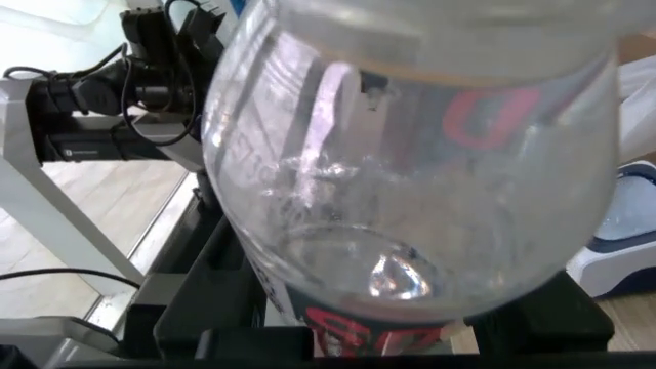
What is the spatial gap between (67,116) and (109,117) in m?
0.045

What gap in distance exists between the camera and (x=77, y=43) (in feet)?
3.483

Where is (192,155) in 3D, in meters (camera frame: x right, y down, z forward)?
(-0.153, -0.032, 0.375)

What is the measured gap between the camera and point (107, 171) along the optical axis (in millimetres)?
1428

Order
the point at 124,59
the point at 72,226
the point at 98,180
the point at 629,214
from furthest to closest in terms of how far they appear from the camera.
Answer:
1. the point at 98,180
2. the point at 72,226
3. the point at 124,59
4. the point at 629,214

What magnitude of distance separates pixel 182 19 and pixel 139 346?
1.131ft

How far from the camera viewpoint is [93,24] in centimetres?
107.8

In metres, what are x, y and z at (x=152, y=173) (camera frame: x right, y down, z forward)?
(-0.738, -0.043, 1.398)

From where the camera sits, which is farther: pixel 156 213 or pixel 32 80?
pixel 156 213

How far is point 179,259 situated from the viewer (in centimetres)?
40.2

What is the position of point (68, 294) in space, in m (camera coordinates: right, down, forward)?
(-0.851, 0.364, 1.082)

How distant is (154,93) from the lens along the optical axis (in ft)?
1.184

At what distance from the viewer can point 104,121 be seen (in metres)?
0.389

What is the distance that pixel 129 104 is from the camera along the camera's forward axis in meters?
0.360

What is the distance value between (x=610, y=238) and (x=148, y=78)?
467 millimetres

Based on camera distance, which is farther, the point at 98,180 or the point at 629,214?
the point at 98,180

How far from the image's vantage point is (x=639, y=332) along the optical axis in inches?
10.68

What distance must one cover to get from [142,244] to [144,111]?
0.931 meters

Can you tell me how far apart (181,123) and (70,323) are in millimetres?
232

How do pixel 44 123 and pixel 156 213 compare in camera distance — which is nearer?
pixel 44 123

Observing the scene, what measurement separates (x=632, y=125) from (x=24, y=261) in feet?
5.343

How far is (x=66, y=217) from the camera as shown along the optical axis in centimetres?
100.2

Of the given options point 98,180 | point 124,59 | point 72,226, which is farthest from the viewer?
point 98,180
